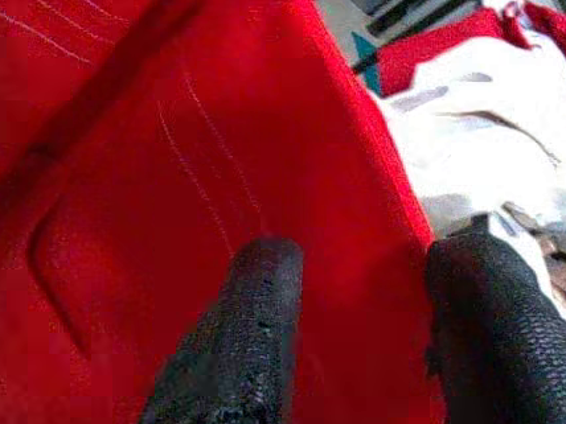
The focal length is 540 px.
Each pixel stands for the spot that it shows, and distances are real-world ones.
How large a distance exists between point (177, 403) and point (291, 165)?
6.8 cm

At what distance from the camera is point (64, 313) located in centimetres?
20.5

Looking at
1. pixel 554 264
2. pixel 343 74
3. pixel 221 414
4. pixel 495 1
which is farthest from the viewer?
pixel 495 1

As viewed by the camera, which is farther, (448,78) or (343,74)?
(448,78)

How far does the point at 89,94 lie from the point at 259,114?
59 millimetres

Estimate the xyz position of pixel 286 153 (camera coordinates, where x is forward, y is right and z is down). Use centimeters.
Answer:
(12.2, 0.1, -1.3)

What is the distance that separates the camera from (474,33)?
71.4cm

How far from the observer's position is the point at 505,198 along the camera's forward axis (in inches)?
16.67

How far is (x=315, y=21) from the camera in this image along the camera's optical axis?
0.385ft

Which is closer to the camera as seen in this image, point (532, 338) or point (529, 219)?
point (532, 338)

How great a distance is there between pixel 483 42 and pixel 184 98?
1.786 ft

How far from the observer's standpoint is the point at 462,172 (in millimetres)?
454

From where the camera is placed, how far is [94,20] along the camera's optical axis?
14.1cm

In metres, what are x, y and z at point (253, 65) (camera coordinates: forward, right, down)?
(0.125, -0.007, -0.034)

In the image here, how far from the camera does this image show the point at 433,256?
0.303ft

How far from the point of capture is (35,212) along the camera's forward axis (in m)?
0.20

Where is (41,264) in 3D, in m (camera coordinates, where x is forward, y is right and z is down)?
(0.206, -0.089, 0.020)

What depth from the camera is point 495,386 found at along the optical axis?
63 millimetres

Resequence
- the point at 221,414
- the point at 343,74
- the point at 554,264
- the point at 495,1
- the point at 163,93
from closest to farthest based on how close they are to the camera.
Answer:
the point at 221,414
the point at 343,74
the point at 163,93
the point at 554,264
the point at 495,1

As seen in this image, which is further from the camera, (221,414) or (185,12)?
(185,12)

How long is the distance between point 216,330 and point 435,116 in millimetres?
440

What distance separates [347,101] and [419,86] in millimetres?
421
